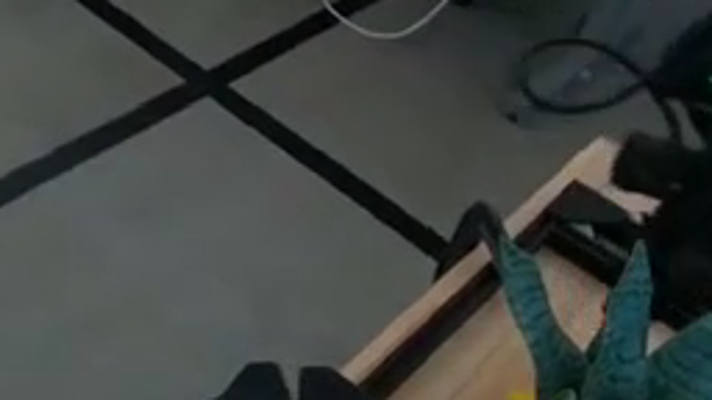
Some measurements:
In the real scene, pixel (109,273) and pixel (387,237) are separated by 63 centimetres, point to point.
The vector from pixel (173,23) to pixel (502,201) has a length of 100 centimetres.
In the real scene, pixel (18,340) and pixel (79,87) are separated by 80 centimetres, point to point.
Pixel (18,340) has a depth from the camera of 162 centimetres.
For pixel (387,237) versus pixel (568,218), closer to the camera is pixel (568,218).
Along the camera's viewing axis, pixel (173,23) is 247 centimetres out.
